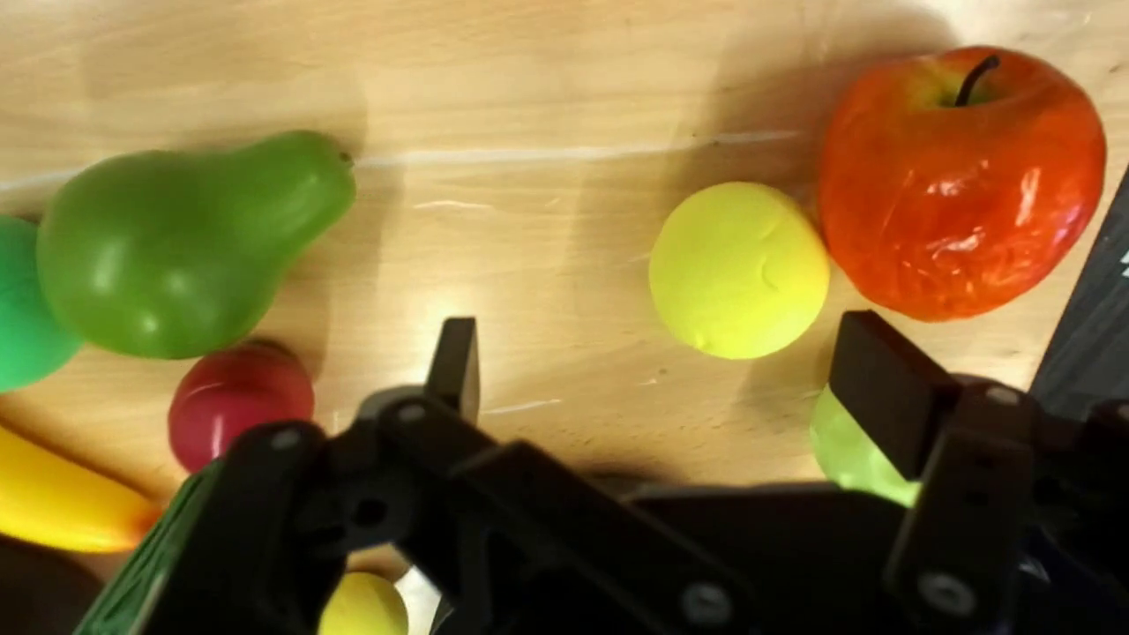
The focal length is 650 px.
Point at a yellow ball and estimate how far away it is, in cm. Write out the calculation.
Location: (738, 270)
Opposite edges: (684, 199), (788, 344)
Size in the image = √((788 - 684)² + (344 - 199)²) = 178 px
Physical size ≈ 5.9 cm
Depth = focal length × physical size / size in the image = 650 × 5.9 / 178 = 21.5 cm
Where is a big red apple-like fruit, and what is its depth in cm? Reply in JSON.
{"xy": [961, 189], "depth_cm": 16.7}
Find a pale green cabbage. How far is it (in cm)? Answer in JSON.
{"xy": [851, 449], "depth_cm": 26.6}
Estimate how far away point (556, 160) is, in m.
0.227
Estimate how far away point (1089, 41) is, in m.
0.208
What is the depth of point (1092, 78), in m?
0.215
